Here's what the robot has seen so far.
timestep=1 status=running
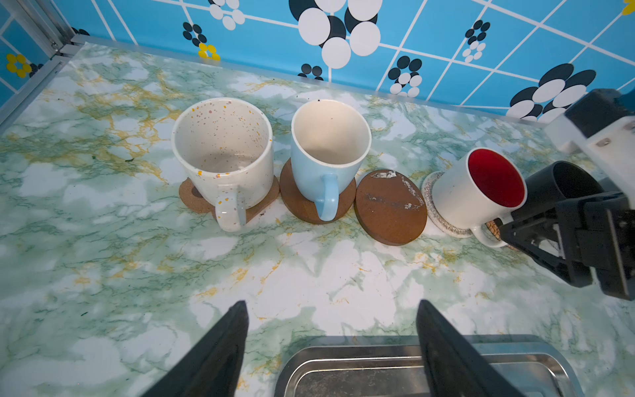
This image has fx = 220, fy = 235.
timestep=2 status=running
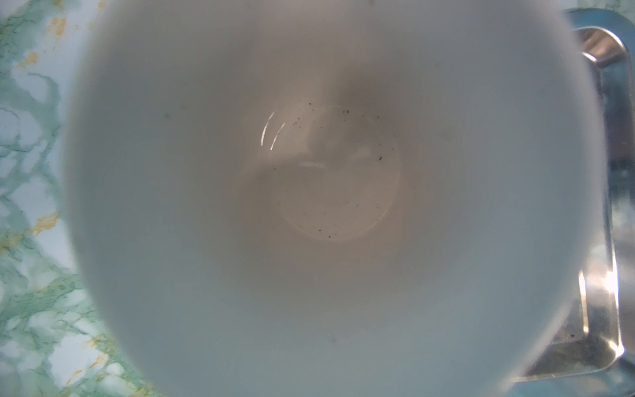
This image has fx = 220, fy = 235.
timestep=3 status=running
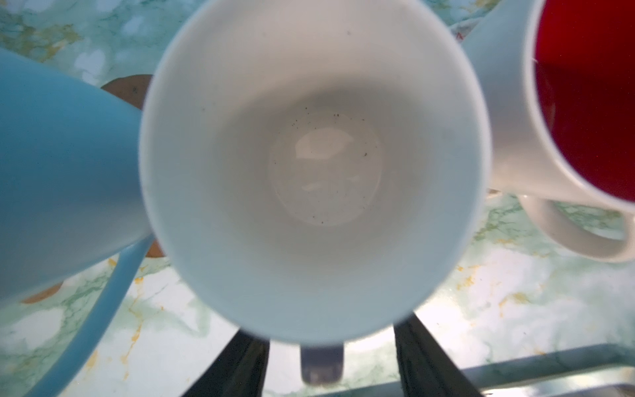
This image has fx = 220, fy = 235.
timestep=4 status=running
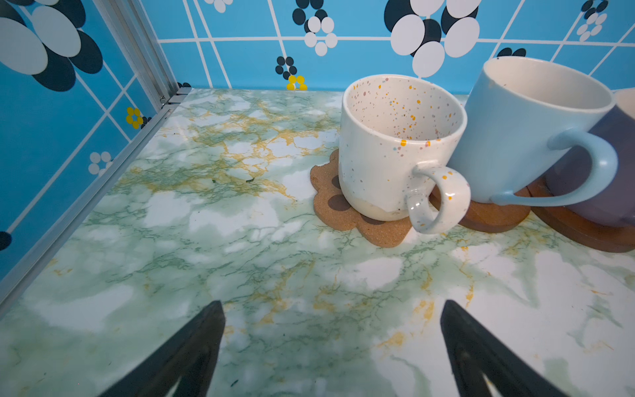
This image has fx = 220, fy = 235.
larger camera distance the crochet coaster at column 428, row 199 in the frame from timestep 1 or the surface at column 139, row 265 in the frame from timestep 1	The crochet coaster at column 428, row 199 in the frame from timestep 1.
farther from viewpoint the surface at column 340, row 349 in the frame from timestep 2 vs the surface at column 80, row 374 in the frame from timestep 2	The surface at column 80, row 374 in the frame from timestep 2.
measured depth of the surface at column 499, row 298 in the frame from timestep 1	0.299 m.
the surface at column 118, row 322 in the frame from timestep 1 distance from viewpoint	0.213 m.
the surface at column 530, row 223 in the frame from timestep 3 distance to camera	0.153 m.
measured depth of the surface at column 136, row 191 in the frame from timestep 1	0.270 m.
